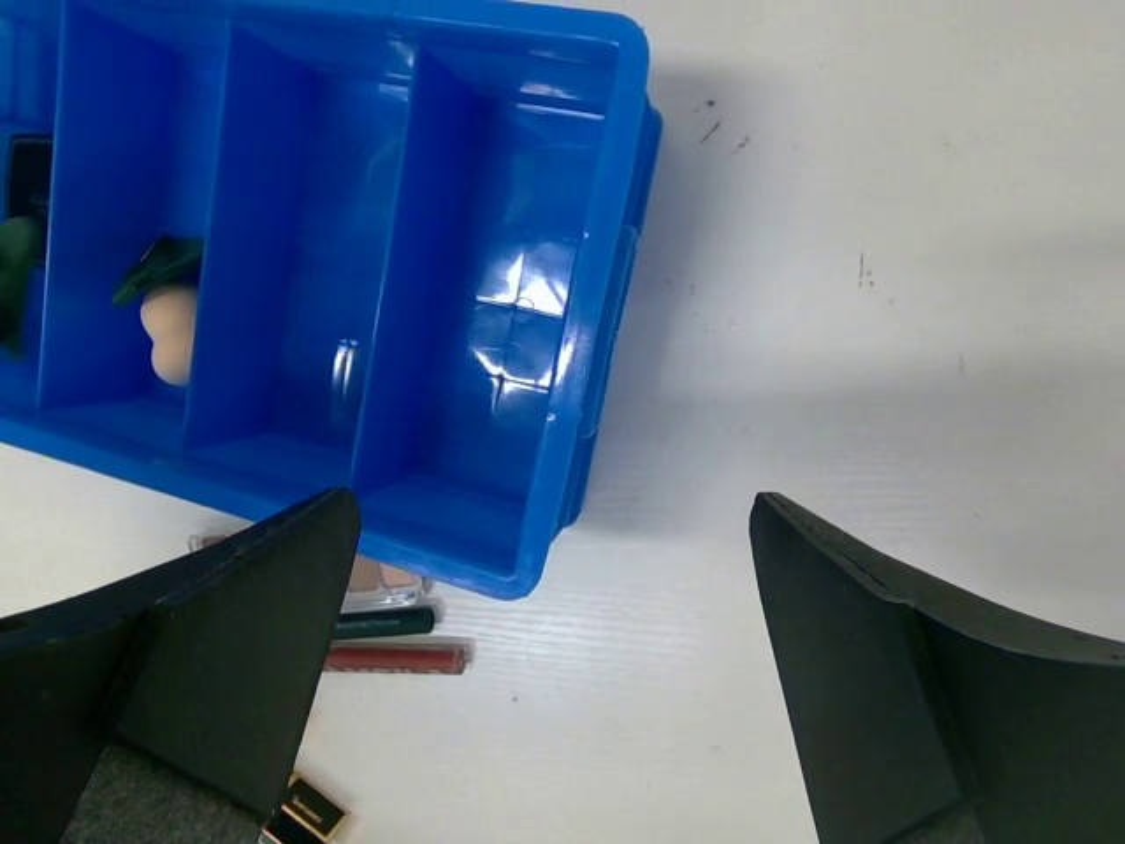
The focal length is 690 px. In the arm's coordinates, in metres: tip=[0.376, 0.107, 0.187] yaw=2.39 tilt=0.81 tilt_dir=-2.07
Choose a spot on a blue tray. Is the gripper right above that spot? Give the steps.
Blue tray: pixel (408, 180)
Where the gripper would land: (662, 427)
Offset right in the image ~ -0.091 m
Offset up in the image ~ 0.100 m
Image right, in the arm's axes = (cos(yaw), sin(yaw)) = (cos(2.39), sin(2.39)) = (-0.731, 0.683)
Image up, in the arm's axes = (-sin(yaw), cos(yaw)) = (-0.683, -0.731)
Move = offset right * image right + offset up * image up = -0.091 * (-0.731, 0.683) + 0.100 * (-0.683, -0.731) = (-0.002, -0.135) m
Target = tip + move = (0.376, 0.107) + (-0.002, -0.135) = (0.374, -0.028) m
Distance to move = sqrt((-0.002)**2 + (-0.135)**2) = 0.135 m
Lined up (within 0.02 m)? 0.135 >= 0.02, so no
